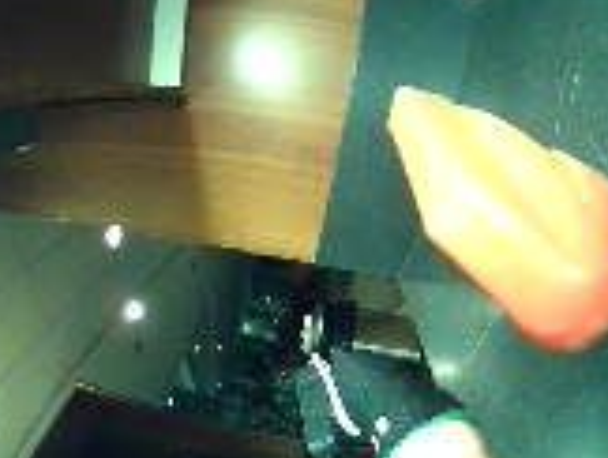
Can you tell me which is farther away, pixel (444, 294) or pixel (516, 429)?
pixel (444, 294)
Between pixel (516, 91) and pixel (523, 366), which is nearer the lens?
pixel (523, 366)
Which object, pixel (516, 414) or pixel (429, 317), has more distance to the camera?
pixel (429, 317)
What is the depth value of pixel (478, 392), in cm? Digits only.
28
